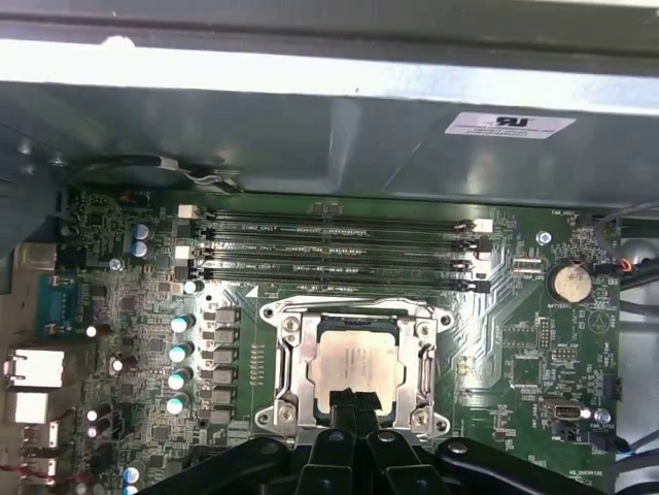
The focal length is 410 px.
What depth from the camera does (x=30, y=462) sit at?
0.199 metres

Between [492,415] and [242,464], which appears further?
[492,415]

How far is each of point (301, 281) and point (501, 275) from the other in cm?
11.0

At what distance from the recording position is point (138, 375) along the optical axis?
21.7cm

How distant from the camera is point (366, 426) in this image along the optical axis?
0.415 feet

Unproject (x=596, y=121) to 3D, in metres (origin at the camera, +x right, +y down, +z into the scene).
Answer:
(0.068, -0.034, 0.103)

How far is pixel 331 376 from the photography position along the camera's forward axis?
0.212 meters

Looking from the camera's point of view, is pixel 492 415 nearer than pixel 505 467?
No

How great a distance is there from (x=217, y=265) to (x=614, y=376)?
0.222 metres

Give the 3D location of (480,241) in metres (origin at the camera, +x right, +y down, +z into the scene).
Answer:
(0.077, -0.005, 0.206)

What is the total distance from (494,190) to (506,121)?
9.6 cm

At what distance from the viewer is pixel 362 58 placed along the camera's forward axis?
0.070 metres

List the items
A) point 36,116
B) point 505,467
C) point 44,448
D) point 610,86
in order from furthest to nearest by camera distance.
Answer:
point 44,448, point 36,116, point 505,467, point 610,86

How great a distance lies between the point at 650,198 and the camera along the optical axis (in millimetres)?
195

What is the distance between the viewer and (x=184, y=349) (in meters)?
0.212

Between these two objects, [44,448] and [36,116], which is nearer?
[36,116]

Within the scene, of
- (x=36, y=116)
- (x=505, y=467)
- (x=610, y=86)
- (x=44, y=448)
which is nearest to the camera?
(x=610, y=86)

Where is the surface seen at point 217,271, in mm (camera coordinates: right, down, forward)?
(-60, 10, 218)

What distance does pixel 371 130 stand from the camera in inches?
4.76

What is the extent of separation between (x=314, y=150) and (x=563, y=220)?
0.514 feet

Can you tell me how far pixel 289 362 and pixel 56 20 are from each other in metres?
0.176

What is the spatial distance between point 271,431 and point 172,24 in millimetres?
199

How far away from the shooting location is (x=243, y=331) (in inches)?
8.60
